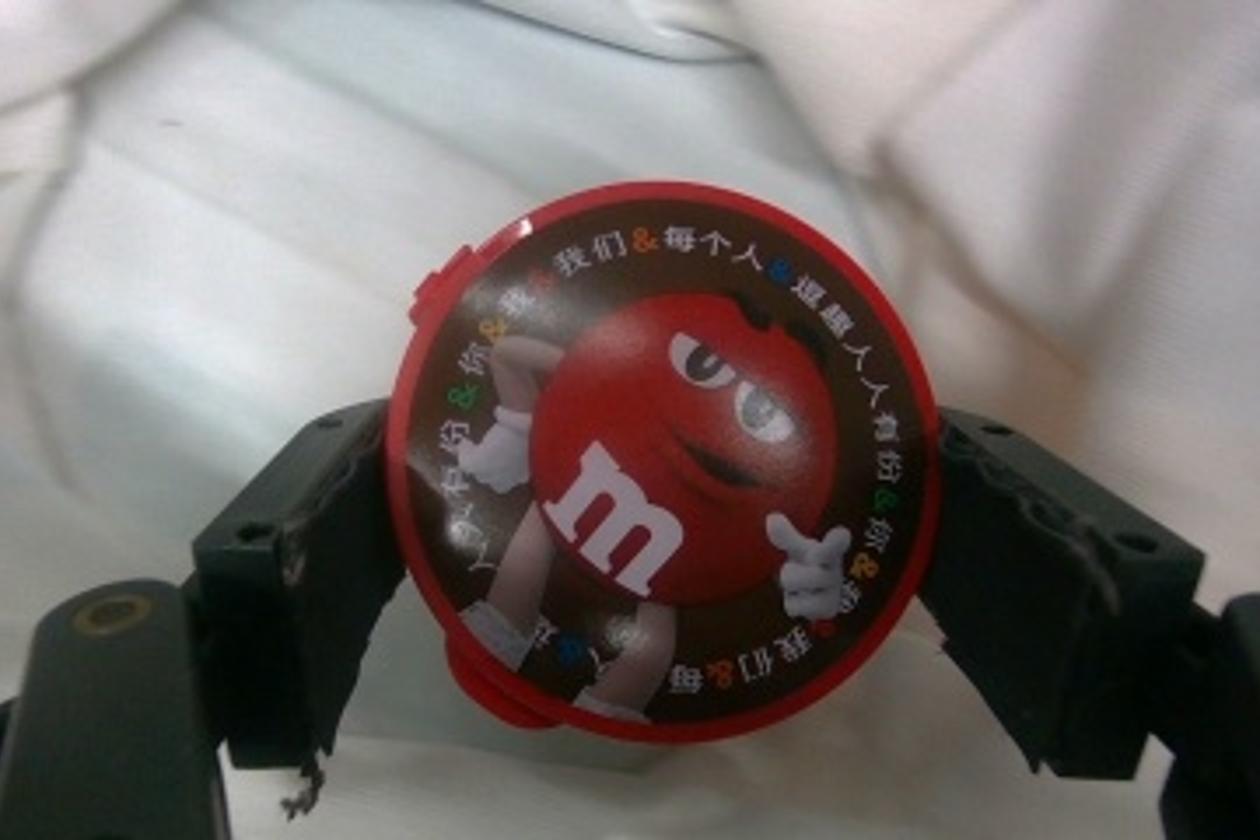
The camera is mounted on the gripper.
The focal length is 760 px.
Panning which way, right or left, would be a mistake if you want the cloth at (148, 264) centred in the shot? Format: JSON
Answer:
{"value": "right"}
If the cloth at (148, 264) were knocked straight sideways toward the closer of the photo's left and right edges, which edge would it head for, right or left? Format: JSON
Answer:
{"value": "left"}
